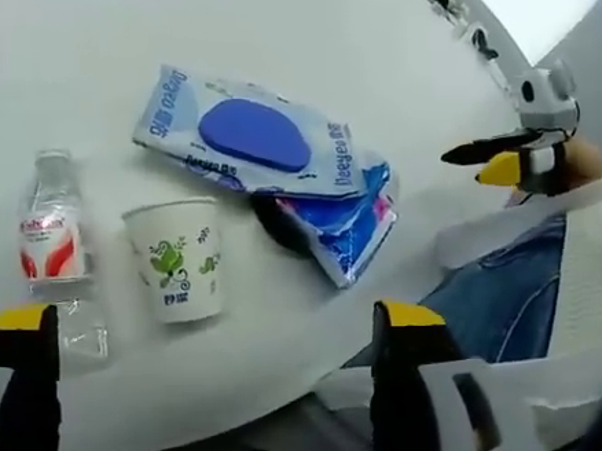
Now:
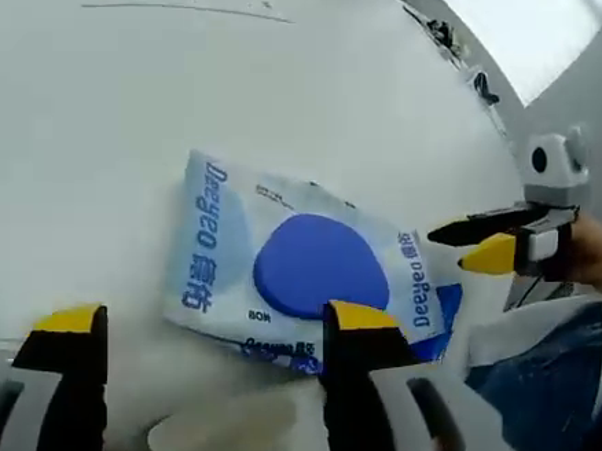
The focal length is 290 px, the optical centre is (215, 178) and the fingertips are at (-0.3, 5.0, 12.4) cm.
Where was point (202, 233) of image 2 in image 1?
[165, 100]
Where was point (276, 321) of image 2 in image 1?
[210, 152]
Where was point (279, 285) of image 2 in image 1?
[215, 133]
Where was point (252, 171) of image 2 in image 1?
[205, 75]
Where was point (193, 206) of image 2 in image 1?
[160, 87]
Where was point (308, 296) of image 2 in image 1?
[236, 142]
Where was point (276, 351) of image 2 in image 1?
[209, 168]
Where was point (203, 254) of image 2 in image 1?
[164, 110]
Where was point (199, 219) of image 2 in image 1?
[164, 93]
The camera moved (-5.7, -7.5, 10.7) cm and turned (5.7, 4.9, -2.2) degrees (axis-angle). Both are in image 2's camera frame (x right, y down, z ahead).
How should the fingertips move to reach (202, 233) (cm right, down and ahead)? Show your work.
In image 1: (165, 100)
Lens distortion: small
Without the rotation = (165, 100) rotated by (-5.7, -4.9, 2.2) degrees = (143, 127)
Disparity in y = 127 − 233 = -106 px
Pixels from centre = 127 − 178 = -51 px
Depth = (focal length × move down − pixels from centre × move ahead) / disparity = (290 × (-7.5) − (-51) × 10.7) / (-106) = (-2175 − (-545.7)) / (-106) = -1629.3 / (-106) = 15.4 cm
Right of the camera = (x − centre x) × depth / focal length = (202 − 215) × 15.4 / 290 = -0.7 cm
Down from the camera = (y − centre y) × depth / focal length = (233 − 178) × 15.4 / 290 = 2.9 cm
Offset = (right, down, depth) − fingertips = (-0.7, 2.9, 15.4) − (-0.3, 5.0, 12.4) = (-0.4, -2.1, 3.0) cm
Between the fingers? no
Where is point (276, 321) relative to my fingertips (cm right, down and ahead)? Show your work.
In image 1: (210, 152)
Lens distortion: too large to triangulate
Estimated depth ≈ 13.9 cm
Right of the camera ≈ 3.3 cm
Down from the camera ≈ 7.6 cm
Offset = (right, down, depth) − fingertips = (3.3, 7.6, 13.9) − (-0.3, 5.0, 12.4) = (3.6, 2.6, 1.5) cm
Between the fingers? no
